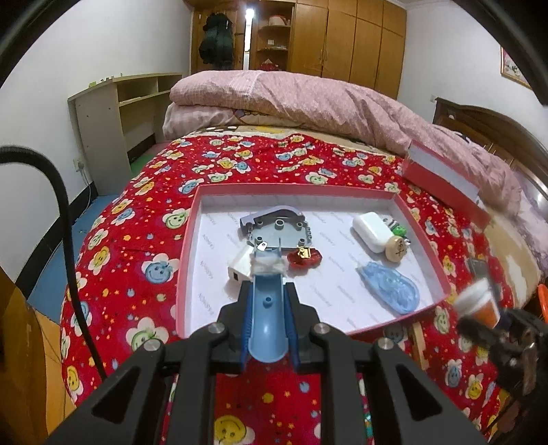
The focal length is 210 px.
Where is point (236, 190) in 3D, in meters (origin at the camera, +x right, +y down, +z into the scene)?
(-0.034, -0.052, 0.242)

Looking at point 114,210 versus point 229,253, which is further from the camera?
point 114,210

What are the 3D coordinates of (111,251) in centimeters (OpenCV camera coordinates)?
(-17.7, 1.9, 19.4)

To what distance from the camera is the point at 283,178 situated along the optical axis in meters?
0.32

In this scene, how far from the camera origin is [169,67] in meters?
1.73

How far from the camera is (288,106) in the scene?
0.60 meters

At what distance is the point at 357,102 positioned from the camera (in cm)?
60.5

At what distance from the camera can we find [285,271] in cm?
12.3

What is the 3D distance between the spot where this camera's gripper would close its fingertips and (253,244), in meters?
0.09

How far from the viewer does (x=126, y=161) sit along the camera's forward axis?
994 mm

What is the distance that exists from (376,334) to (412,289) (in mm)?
68

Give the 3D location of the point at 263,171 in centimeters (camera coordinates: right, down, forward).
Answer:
(-0.3, -10.7, 34.8)

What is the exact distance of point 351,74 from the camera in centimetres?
198.8

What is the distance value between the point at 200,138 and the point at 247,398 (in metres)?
0.53

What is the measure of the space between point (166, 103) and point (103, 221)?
194.4 cm

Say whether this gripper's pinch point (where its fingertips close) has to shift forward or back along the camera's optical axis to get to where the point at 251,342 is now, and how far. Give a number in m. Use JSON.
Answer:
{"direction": "back", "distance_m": 0.038}

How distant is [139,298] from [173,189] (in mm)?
178

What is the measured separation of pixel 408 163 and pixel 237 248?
43.4 cm

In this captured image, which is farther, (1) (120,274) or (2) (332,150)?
(2) (332,150)

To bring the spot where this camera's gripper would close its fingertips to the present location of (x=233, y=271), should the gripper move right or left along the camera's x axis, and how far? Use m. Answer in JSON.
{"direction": "left", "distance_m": 0.027}

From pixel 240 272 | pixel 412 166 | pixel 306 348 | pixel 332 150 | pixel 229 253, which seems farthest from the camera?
pixel 332 150

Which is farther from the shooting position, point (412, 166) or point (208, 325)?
point (412, 166)

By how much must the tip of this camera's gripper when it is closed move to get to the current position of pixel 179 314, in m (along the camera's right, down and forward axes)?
(-0.063, 0.024, 0.006)

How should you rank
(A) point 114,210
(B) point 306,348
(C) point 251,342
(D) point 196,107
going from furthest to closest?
(D) point 196,107
(A) point 114,210
(C) point 251,342
(B) point 306,348

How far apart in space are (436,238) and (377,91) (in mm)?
2994

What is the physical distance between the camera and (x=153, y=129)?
5.654 feet

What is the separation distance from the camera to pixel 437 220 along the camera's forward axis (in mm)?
293
